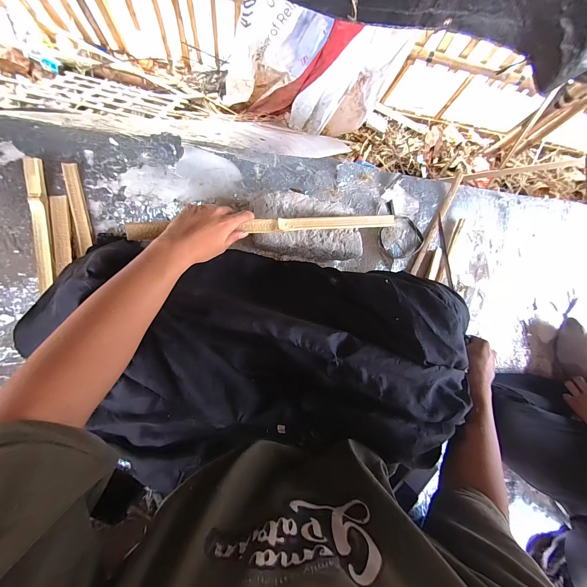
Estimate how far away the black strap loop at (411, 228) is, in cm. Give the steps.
Opposite edges: (391, 199), (391, 260)
Actual span ≈ 15.5 cm
Span in pixels = 260 - 199 = 61 px
Focal length ≈ 260 px
Depth = focal length · actual span / span in pixels = 260 · 15.5 / 61 = 66.1 cm
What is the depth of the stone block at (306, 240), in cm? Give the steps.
Opposite edges: (255, 215), (360, 233)
Actual span ≈ 23.5 cm
Span in pixels = √((360 - 255)² + (233 - 215)²) = 107 px
Depth = focal length · actual span / span in pixels = 260 · 23.5 / 107 = 57.1 cm
